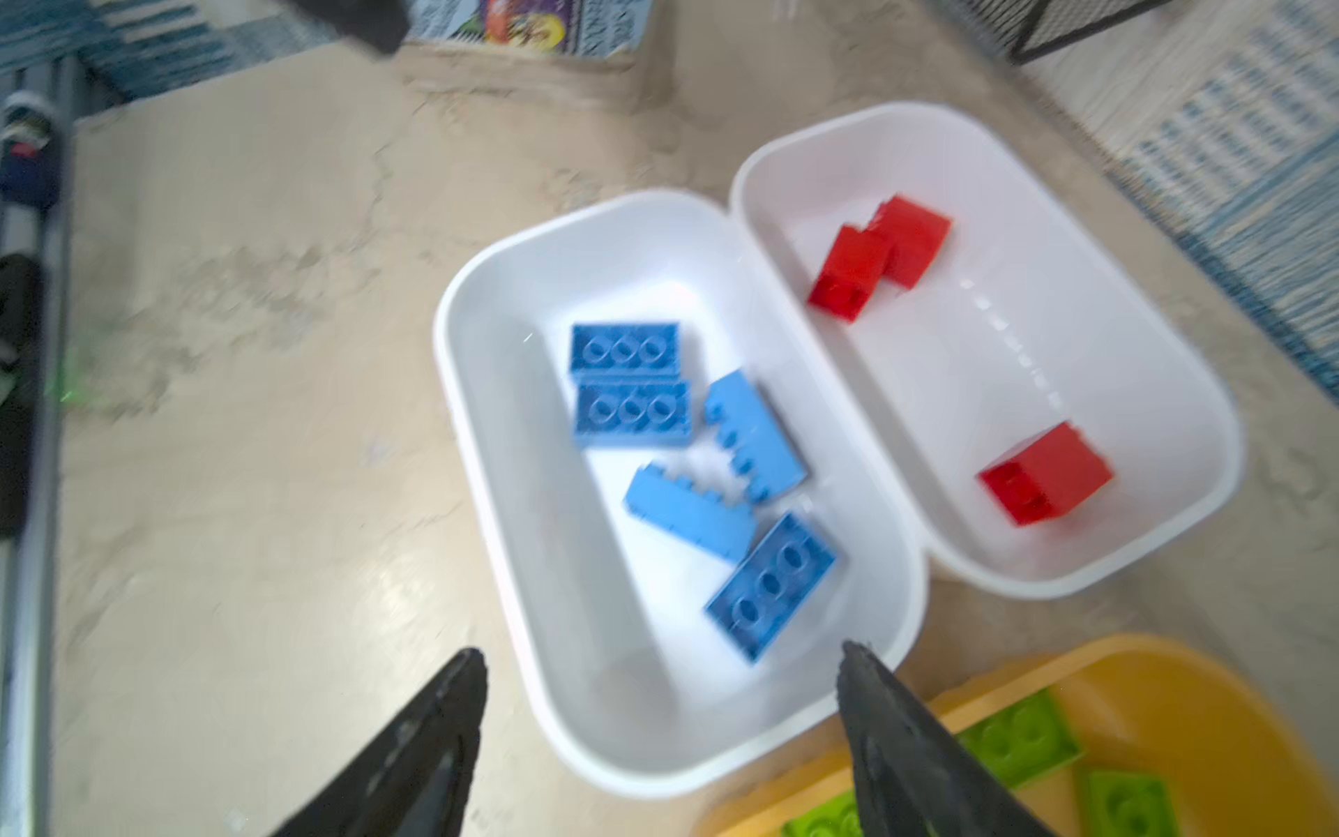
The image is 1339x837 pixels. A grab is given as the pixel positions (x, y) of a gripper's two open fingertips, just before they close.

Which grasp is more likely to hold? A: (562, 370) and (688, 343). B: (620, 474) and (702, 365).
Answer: A

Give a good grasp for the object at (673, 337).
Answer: [[557, 395], [699, 355]]

